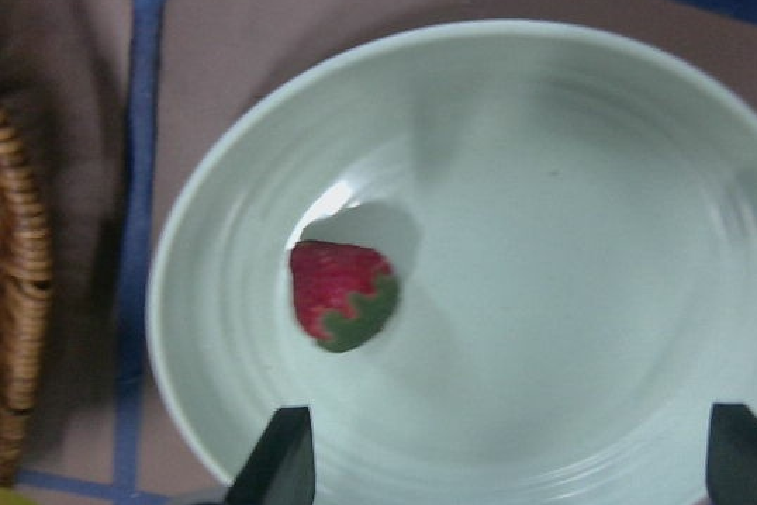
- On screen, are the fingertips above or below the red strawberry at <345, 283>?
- In the image, the fingertips are below the red strawberry at <345, 283>.
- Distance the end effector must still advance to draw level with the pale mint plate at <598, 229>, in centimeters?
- 4.5 cm forward.
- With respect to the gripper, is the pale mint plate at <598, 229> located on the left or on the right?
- Right, as far as I can tell.
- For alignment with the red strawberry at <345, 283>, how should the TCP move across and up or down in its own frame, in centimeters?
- The gripper should go 4.4 cm left and 2.7 cm up.
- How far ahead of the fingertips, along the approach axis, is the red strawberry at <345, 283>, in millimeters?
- Approx. 26 mm.
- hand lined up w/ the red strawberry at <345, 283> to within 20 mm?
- No.
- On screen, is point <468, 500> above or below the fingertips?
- In the picture, point <468, 500> is below the fingertips.
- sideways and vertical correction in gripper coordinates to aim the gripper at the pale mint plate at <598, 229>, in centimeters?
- Go 2.8 cm right and 3.9 cm up.
